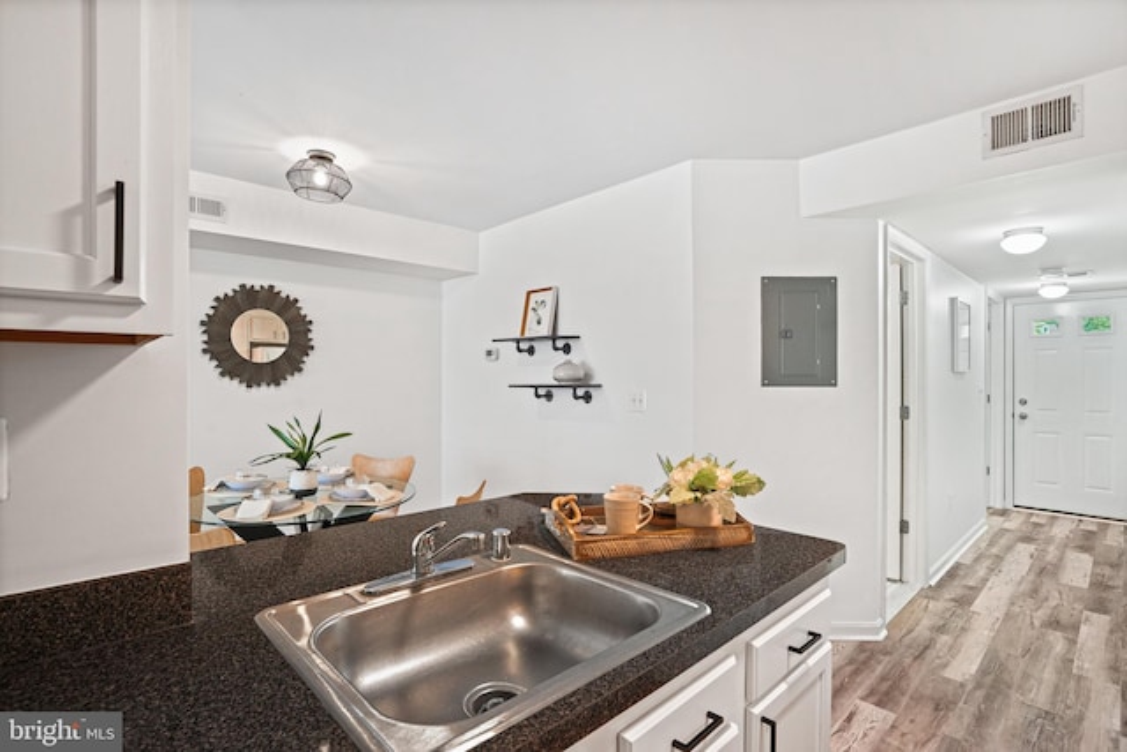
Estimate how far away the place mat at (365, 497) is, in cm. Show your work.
Edge pixels: (327, 496), (402, 497)
Real span ≈ 34.7 cm
Span in the image = sqrt((402 - 327)^2 + (497 - 496)^2) = 75 px
Focal length ≈ 560 px
Distance from the camera = focal length * real span / span in the image = 560 * 34.7 / 75 = 259.1 cm
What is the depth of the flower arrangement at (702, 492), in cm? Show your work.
Edge pixels: (656, 489), (761, 491)
Real span ≈ 27.3 cm
Span in the image = sqrt((761 - 656)^2 + (491 - 489)^2) = 105 px
Distance from the camera = focal length * real span / span in the image = 560 * 27.3 / 105 = 145.6 cm
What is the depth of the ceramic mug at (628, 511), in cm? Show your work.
Edge pixels: (604, 513), (653, 513)
Real span ≈ 12.5 cm
Span in the image = 653 - 604 = 49 px
Distance from the camera = focal length * real span / span in the image = 560 * 12.5 / 49 = 142.9 cm
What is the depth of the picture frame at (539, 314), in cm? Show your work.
Edge pixels: (543, 287), (537, 337)
Real span ≈ 31.6 cm
Span in the image = sqrt((543 - 537)^2 + (337 - 287)^2) = 50 px
Distance from the camera = focal length * real span / span in the image = 560 * 31.6 / 50 = 353.9 cm
